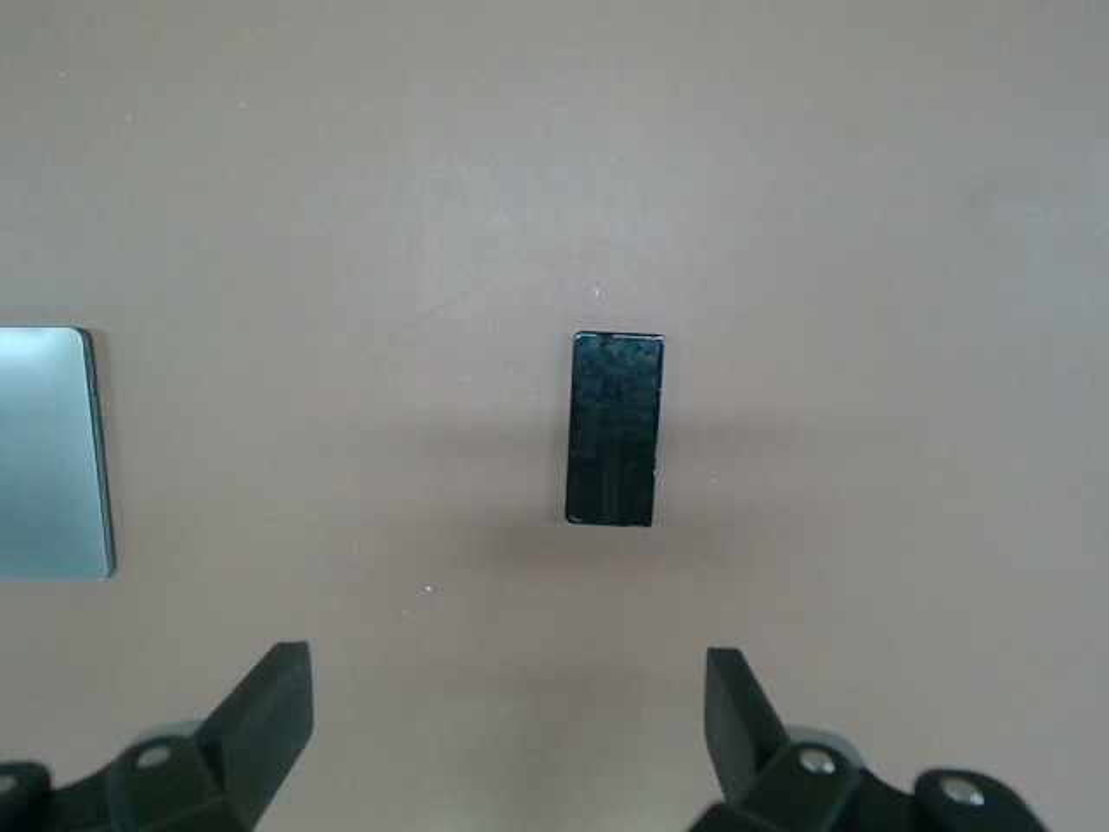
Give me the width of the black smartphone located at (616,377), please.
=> 2.7 inches
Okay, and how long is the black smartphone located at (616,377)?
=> 6.2 inches
